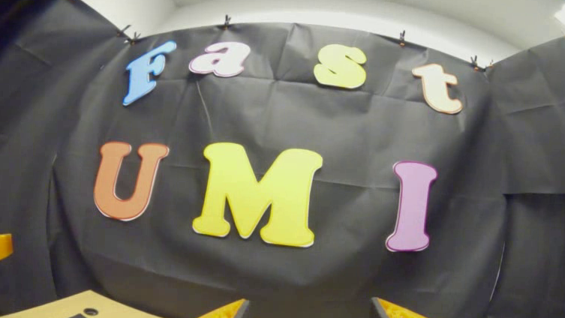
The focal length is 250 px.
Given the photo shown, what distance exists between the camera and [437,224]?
2.091 feet

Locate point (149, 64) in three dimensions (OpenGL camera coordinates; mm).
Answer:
(-599, 510, -895)

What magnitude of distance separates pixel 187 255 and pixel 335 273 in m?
0.434

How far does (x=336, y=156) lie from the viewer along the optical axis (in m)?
0.718

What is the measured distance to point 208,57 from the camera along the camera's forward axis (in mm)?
894

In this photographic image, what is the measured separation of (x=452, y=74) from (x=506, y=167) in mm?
534

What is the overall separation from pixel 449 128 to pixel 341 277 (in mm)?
726

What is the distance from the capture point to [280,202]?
0.659 m

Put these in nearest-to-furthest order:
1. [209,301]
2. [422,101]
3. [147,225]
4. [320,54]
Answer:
[209,301]
[147,225]
[422,101]
[320,54]

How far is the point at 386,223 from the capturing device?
627 millimetres

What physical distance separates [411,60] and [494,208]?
79.9cm

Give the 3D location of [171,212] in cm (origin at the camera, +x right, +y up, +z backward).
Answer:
(-34.7, -17.0, -67.3)

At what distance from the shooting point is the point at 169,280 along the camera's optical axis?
1.955 feet

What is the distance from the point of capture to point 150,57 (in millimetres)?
914

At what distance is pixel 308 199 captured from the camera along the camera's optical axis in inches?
26.07

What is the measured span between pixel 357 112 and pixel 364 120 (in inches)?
1.57

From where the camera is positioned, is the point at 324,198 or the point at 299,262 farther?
the point at 324,198

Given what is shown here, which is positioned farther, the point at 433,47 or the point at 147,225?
the point at 433,47

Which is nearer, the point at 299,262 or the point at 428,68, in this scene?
the point at 299,262

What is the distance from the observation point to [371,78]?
2.825 feet

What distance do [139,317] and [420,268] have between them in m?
0.950

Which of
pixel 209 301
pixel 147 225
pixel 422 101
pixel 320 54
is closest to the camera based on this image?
pixel 209 301

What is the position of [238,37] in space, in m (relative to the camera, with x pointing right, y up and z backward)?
(-0.208, 0.628, -0.953)
